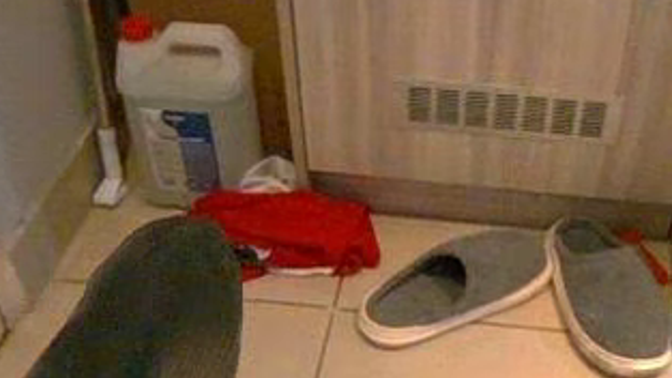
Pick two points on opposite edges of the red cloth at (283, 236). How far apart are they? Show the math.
True size ≈ 9.4 cm
Opposite edges: (281, 266), (288, 193)
Size in the image = √((288 - 281)² + (266 - 193)²) = 73 px
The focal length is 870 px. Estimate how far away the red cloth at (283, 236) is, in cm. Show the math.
Distance = focal length × true size / size in the image = 870 × 9.4 / 73 = 112.0 cm
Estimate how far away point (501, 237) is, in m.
1.086
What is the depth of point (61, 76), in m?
1.085
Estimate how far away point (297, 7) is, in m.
0.956
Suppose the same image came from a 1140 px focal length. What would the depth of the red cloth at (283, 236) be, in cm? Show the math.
Distance = focal length × true size / size in the image = 1140 × 9.4 / 73 = 146.8 cm
